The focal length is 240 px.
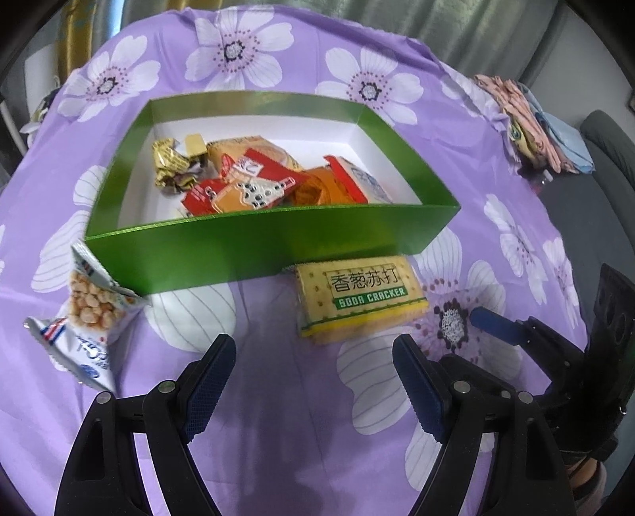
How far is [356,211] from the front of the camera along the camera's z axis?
142 millimetres

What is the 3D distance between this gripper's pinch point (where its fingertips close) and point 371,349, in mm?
58

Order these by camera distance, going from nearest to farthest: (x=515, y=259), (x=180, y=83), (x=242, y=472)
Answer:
(x=242, y=472), (x=515, y=259), (x=180, y=83)

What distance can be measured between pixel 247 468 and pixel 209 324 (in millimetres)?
96

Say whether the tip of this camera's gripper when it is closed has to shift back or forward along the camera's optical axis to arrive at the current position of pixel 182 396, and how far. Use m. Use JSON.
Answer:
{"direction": "back", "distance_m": 0.065}

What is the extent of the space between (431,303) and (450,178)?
0.27 metres

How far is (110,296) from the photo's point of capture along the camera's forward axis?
0.346 feet

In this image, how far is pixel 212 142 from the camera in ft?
0.67

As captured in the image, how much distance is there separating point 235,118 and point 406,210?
0.722ft

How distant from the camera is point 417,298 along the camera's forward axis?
18.1 cm

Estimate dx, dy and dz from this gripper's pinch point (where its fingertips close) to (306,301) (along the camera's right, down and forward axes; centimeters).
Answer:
(-0.6, -1.5, 3.0)

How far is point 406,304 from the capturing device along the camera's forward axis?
17.5 cm

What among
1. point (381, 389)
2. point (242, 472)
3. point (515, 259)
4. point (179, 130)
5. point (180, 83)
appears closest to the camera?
point (242, 472)

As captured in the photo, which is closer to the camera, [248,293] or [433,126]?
[248,293]

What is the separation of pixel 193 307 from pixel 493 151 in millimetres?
737

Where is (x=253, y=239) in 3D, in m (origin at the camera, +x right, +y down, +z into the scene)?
(-0.035, -0.018, 0.136)

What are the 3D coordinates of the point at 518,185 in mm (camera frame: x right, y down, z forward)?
(626, -266, 525)

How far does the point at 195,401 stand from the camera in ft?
0.22

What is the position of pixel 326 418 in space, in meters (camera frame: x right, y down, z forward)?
(0.007, 0.091, 0.133)

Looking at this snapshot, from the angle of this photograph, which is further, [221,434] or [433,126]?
[433,126]

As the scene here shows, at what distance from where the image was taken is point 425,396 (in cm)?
7.4

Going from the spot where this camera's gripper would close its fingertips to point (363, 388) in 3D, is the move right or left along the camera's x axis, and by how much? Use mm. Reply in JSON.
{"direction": "right", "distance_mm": 33}

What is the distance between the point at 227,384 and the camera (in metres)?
0.13

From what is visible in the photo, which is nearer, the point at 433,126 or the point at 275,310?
the point at 275,310

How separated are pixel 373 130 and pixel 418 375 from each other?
0.933 feet

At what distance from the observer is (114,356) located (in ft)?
0.37

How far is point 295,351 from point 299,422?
4.7 cm
